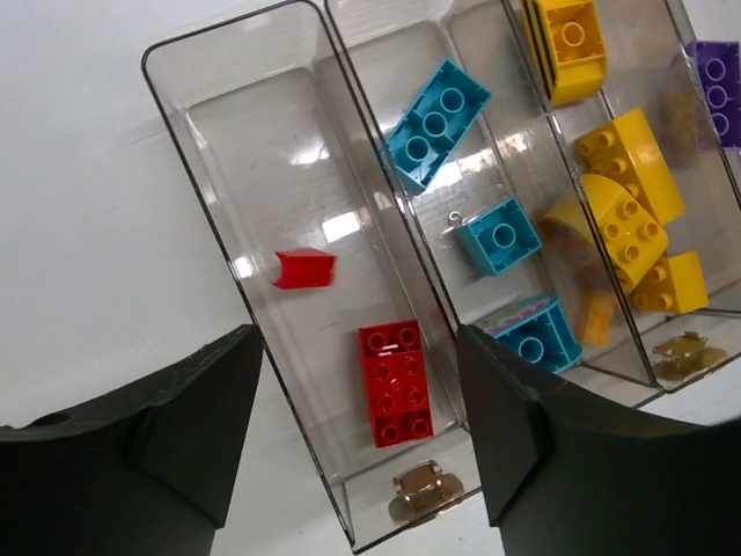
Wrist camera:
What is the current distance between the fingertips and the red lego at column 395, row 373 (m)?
0.089 meters.

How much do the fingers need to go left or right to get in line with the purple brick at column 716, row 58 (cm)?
Right by 20.5 centimeters.

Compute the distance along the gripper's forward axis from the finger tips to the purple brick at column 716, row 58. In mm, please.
184 millimeters.

